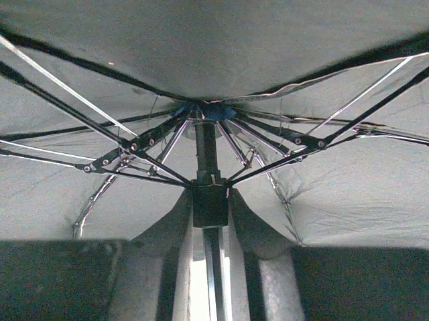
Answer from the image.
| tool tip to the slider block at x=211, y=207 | 1.6 centimetres |
